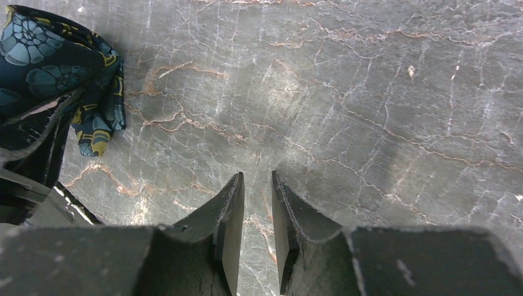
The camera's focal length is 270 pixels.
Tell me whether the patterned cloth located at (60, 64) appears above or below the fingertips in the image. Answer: above
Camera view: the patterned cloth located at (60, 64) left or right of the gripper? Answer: left
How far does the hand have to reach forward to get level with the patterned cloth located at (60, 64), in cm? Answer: 6.5
